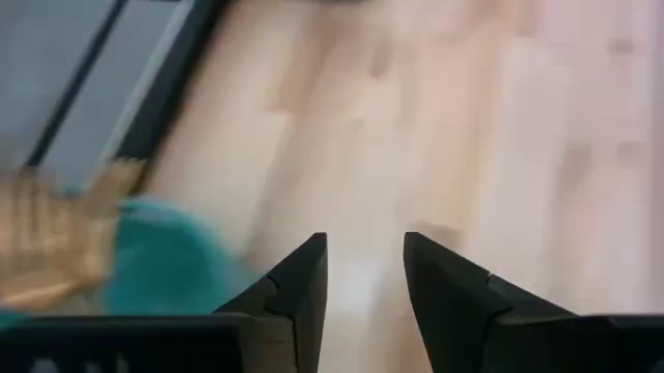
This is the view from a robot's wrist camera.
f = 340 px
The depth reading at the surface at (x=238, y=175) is 23.5 cm.
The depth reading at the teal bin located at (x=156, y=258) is 22.0 cm.
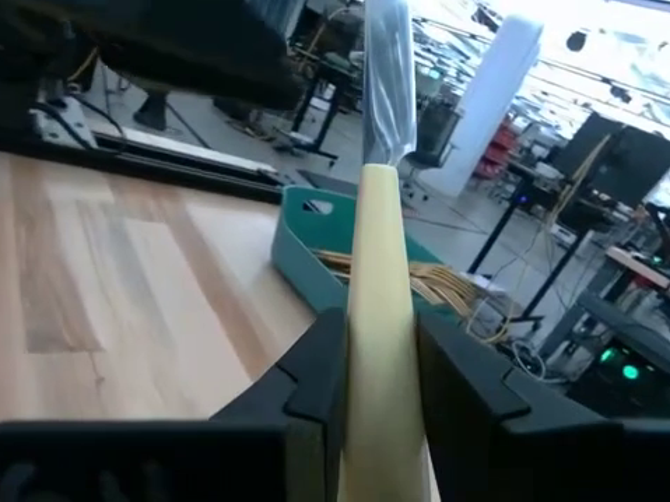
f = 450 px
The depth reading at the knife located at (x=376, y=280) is 11.4 cm.
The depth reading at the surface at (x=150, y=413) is 26.2 cm.
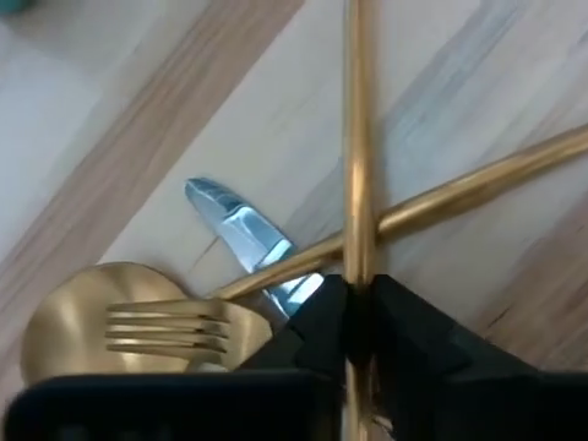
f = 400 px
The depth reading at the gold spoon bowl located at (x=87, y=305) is 12.7 cm.
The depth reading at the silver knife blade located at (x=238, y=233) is 12.9 cm.
